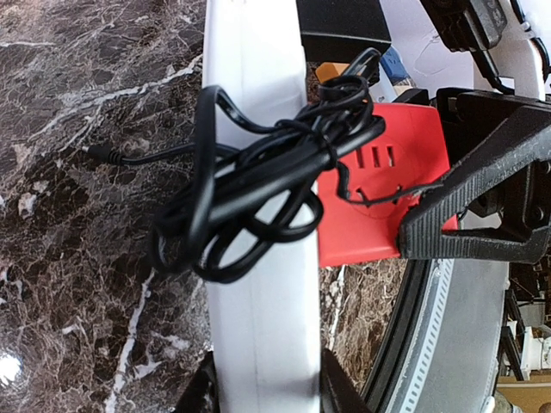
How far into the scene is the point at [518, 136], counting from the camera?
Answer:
Roughly 3.0 inches.
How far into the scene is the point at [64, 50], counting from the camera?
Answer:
Roughly 6.8 inches.
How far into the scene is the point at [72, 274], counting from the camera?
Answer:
Roughly 6.0 inches.
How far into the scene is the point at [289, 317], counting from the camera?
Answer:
Roughly 2.9 inches.
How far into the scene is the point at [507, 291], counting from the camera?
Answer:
Roughly 23.7 inches.
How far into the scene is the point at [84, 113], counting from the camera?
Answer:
Roughly 7.0 inches.
